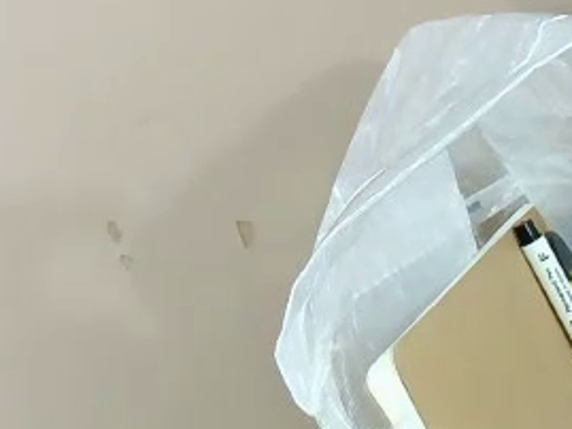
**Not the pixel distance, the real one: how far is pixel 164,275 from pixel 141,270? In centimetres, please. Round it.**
1cm

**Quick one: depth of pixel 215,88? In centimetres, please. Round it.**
35cm

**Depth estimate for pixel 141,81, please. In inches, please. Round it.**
14in

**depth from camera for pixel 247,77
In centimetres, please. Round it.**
35cm

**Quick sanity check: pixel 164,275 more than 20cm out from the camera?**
Yes

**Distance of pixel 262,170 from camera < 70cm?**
Yes

